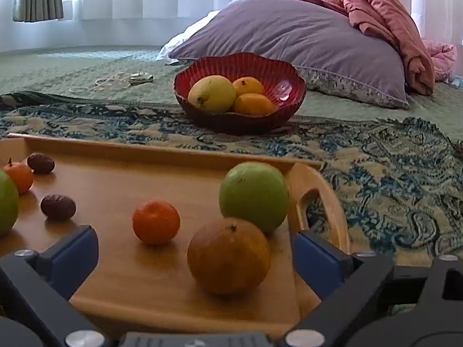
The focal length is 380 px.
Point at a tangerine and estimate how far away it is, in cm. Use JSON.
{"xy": [156, 222], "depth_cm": 27.3}
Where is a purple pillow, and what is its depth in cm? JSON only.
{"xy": [297, 47], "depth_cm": 93.2}
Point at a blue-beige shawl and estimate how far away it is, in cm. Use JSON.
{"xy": [429, 183], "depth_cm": 38.5}
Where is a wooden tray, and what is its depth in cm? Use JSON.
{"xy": [121, 173], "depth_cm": 39.4}
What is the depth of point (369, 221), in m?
0.320
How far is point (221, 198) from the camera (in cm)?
29.7
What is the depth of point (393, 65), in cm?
85.8
